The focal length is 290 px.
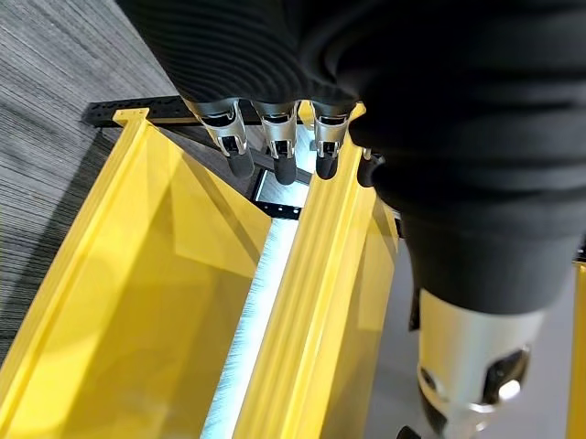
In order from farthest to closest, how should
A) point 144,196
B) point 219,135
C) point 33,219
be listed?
point 33,219 → point 144,196 → point 219,135

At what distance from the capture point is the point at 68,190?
0.52 metres

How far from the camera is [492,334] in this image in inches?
2.41

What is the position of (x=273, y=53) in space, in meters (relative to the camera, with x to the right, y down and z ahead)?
(-0.006, -0.044, 0.069)

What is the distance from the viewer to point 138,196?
1.344ft

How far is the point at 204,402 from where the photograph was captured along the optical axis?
0.58m

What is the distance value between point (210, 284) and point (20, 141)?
380mm

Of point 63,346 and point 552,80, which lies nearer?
point 552,80

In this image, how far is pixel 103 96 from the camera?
56.0 centimetres

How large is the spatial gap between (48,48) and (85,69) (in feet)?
0.20

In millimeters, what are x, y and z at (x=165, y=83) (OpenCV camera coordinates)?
(-312, -356, 673)

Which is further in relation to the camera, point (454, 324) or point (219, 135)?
point (219, 135)

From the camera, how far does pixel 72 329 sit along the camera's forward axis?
1.116 feet

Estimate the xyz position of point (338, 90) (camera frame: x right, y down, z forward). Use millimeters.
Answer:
(12, -43, 86)

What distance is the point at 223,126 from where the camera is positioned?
12.8 cm

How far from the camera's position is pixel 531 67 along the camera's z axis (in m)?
0.04

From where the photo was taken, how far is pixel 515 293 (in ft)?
0.18

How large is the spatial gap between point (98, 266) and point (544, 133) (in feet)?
1.43

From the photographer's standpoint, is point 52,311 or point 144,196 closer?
point 52,311

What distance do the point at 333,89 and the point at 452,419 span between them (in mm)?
97

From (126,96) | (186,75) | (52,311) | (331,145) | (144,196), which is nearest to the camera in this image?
(186,75)

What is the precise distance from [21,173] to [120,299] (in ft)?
0.92

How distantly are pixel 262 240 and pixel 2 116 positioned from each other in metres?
0.51
